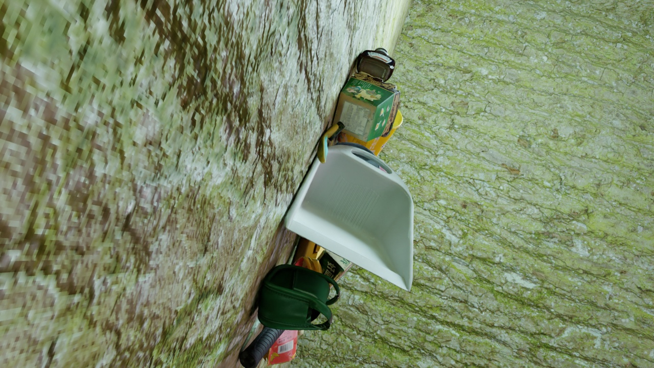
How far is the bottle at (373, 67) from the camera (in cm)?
104.8
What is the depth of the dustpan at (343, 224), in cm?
80.9
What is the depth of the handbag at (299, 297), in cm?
73.8
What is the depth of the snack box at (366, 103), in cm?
93.7
